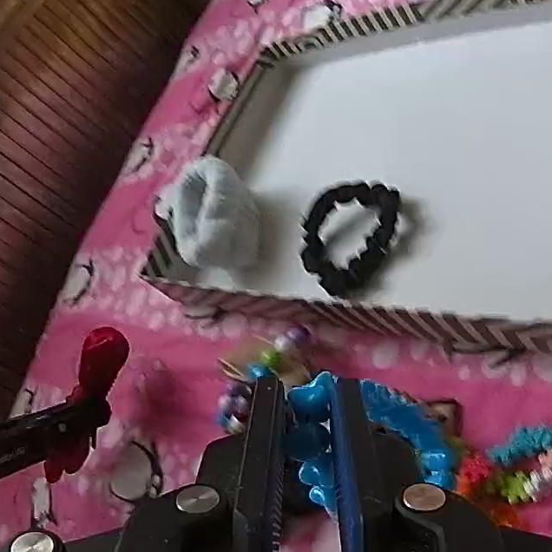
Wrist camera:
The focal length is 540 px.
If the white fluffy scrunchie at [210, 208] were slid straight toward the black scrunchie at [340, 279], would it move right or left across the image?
right
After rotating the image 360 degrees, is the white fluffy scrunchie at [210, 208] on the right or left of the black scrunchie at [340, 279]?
left
